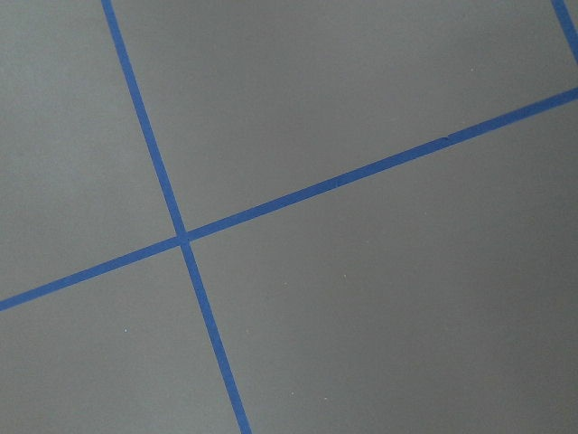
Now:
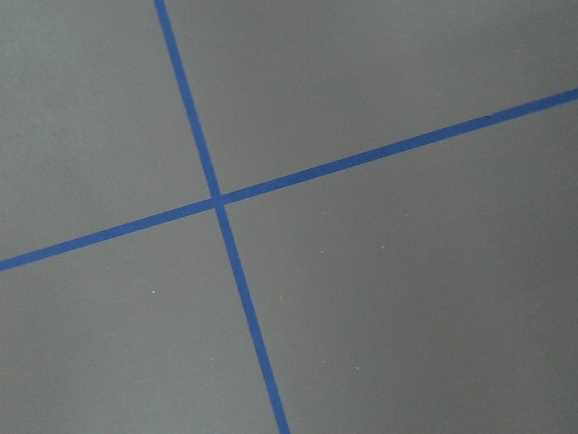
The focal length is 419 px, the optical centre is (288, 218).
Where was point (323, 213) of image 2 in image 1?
[285, 245]
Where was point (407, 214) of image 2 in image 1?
[368, 242]
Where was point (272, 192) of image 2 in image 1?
[234, 226]
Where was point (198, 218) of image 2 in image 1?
[164, 256]
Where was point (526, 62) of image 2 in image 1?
[480, 80]
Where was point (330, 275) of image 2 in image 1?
[294, 307]
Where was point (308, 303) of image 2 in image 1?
[274, 336]
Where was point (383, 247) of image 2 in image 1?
[346, 276]
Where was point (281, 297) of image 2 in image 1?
[248, 331]
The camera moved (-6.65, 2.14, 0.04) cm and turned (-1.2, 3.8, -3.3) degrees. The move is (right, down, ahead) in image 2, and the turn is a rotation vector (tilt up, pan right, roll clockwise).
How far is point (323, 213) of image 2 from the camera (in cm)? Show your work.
In image 1: (285, 245)
Lens distortion: small
Corrected for the turn = (285, 245) rotated by (1.2, -3.8, 3.3) degrees = (256, 235)
Disparity in x = 256 - 323 = -67 px
Pixels from centre = 256 - 288 = -32 px
Depth = (focal length * move right - pixels from centre * move ahead) / disparity = (419 * (-6.65) - (-32) * 0.04) / (-67) = (-2786.35 - (-1.28)) / (-67) = -2785.07 / (-67) = 41.6 cm
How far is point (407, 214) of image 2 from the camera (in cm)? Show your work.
In image 1: (368, 242)
Lens distortion: small
Corrected for the turn = (368, 242) rotated by (1.2, -3.8, 3.3) degrees = (338, 237)
Disparity in x = 338 - 407 = -69 px
Pixels from centre = 338 - 288 = 50 px
Depth = (focal length * move right - pixels from centre * move ahead) / disparity = (419 * (-6.65) - 50 * 0.04) / (-69) = (-2786.35 - 2) / (-69) = -2788.35 / (-69) = 40.4 cm
